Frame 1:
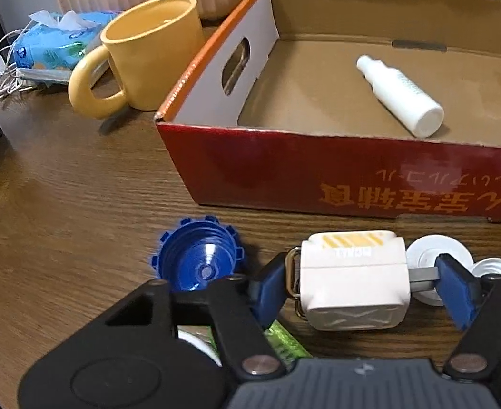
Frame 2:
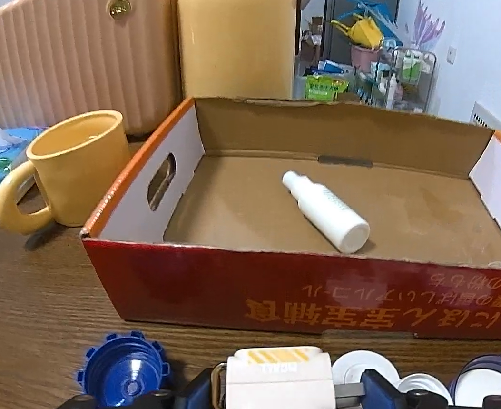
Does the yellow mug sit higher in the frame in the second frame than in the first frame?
no

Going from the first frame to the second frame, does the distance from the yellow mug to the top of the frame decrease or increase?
increase

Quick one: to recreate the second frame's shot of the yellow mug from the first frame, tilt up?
yes

